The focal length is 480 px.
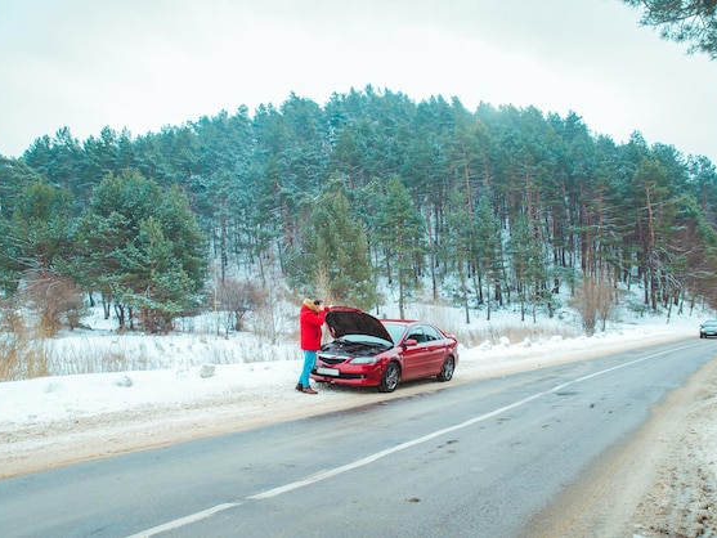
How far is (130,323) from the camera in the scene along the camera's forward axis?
123 ft

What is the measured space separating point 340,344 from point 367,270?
2873 centimetres

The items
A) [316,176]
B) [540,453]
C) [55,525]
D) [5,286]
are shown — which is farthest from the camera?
[316,176]

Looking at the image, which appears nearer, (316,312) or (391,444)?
(391,444)

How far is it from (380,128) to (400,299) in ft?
135

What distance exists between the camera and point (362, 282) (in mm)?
39564

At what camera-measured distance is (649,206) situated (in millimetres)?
53738

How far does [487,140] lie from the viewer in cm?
6117

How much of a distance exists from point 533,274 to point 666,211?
1809 cm

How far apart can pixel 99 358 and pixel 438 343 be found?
945cm

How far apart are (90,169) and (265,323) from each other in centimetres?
4788

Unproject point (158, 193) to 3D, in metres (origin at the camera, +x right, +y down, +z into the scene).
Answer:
(-16.97, -6.42, 41.36)

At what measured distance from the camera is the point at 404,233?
52.7 meters

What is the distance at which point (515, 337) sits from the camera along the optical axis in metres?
27.3

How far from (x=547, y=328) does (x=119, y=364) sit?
96.9 ft

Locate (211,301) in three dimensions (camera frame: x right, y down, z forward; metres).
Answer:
(-12.36, 2.77, 40.89)

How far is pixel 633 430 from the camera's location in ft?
24.0

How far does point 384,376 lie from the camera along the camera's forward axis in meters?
10.7

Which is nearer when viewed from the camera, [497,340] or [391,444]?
[391,444]

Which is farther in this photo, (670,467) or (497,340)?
(497,340)

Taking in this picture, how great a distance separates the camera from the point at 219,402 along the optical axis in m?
9.43

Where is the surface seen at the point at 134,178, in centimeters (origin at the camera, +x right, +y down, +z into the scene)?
(-1902, -772, 4134)

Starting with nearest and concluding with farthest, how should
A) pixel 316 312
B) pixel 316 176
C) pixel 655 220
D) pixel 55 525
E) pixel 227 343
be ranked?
pixel 55 525
pixel 316 312
pixel 227 343
pixel 655 220
pixel 316 176
